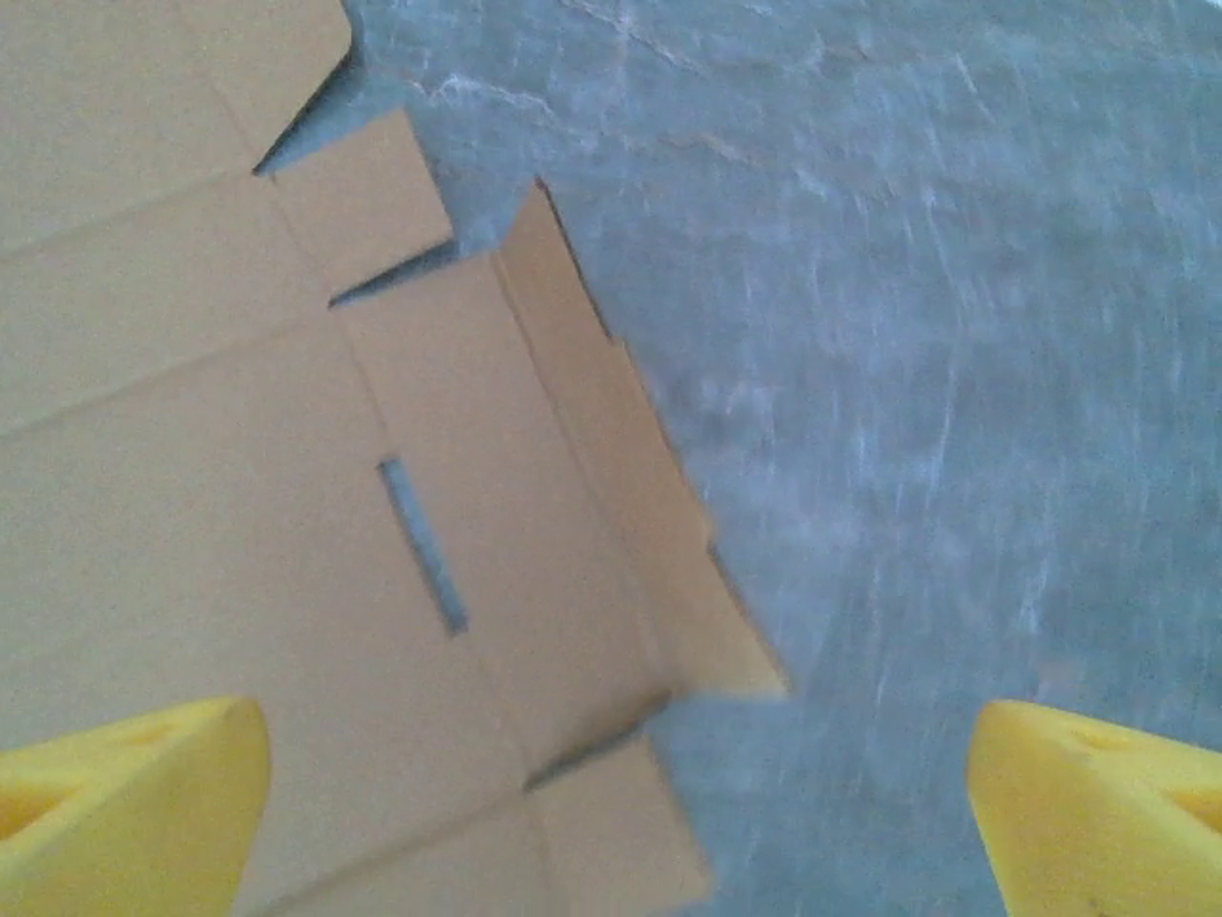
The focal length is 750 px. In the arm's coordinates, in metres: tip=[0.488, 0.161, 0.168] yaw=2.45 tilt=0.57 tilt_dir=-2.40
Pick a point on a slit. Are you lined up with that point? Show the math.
Slit: pixel (422, 545)
Spot straight below the gripper: (581, 614)
Error right in the picture ~ -0.050 m
Error up in the picture ~ 0.021 m
Picture right, in the arm's axes = (cos(yaw), sin(yaw)) = (cos(2.45), sin(2.45)) = (-0.770, 0.638)
Picture up, in the arm's axes = (-sin(yaw), cos(yaw)) = (-0.638, -0.770)
Move = error right * picture right + error up * picture up = -0.050 * (-0.770, 0.638) + 0.021 * (-0.638, -0.770) = (0.025, -0.048) m
Goal = tip + move = (0.488, 0.161) + (0.025, -0.048) = (0.513, 0.113) m
Length of the move = sqrt(0.025**2 + (-0.048)**2) = 0.054 m
Lined up (within 0.02 m)? 0.054 >= 0.02, so no
